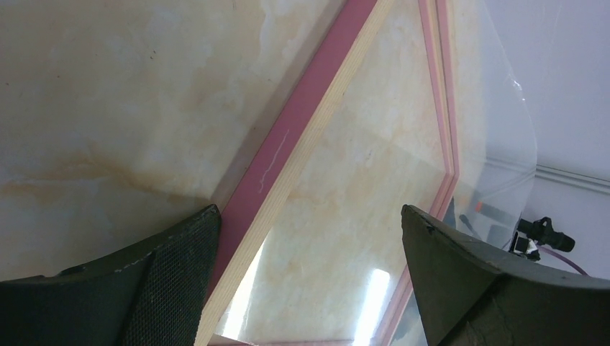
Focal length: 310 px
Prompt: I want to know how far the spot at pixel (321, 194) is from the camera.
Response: approx. 22.7 centimetres

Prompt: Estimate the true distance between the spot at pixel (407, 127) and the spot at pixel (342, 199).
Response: approx. 12.4 centimetres

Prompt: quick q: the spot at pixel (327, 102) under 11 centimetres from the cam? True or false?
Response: false

